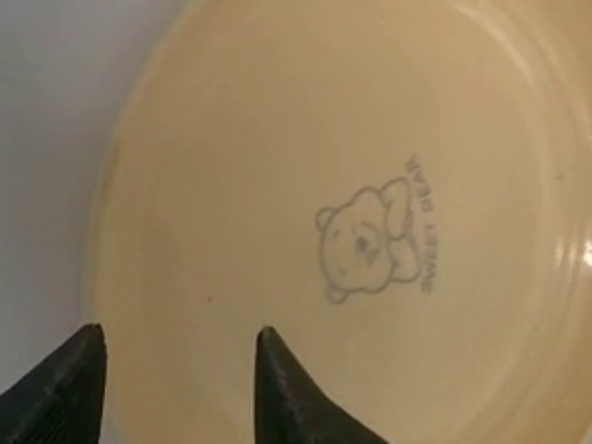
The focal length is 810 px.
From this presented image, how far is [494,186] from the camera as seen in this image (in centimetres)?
27.7

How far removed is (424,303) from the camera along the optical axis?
27.2 centimetres

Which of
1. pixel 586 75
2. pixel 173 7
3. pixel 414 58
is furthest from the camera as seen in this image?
pixel 586 75

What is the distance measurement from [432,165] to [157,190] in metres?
0.097

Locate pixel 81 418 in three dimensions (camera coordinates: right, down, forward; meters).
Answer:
(-0.032, 0.029, 0.115)

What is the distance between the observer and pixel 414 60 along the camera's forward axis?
25.4 cm

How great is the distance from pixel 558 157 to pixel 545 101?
0.020m

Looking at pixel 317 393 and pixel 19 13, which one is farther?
pixel 19 13

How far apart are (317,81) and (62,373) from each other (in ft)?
0.479

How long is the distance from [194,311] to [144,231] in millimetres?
30

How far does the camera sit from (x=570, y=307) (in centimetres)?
29.2

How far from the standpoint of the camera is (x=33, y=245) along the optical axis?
0.206 meters

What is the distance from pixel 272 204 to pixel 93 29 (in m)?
0.071

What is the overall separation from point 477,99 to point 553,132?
0.104 ft

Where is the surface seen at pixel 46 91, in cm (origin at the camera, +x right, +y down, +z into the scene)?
(-6.4, -3.4, 20.3)

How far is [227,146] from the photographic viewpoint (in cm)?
22.4

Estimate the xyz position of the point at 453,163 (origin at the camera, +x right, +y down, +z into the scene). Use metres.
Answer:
(0.050, -0.019, 0.269)

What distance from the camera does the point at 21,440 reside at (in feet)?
0.284

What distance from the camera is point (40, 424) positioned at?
9.2 centimetres

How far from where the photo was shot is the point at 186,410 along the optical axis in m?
0.223

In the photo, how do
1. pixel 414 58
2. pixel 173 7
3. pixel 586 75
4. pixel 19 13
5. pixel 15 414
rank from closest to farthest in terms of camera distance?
pixel 15 414, pixel 19 13, pixel 173 7, pixel 414 58, pixel 586 75

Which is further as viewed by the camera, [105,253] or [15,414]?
[105,253]

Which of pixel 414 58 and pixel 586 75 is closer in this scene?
pixel 414 58
